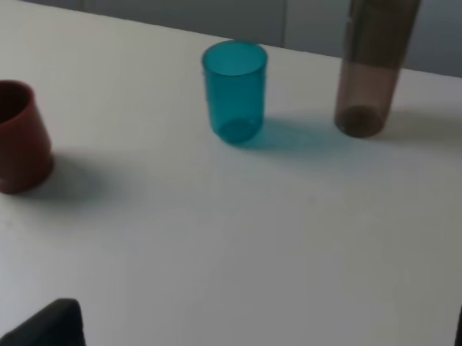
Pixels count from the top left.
Moving straight along its axis, the tool tip reaches the level of the teal cup after 0.31 meters.
To center on the teal cup, the arm must translate left.
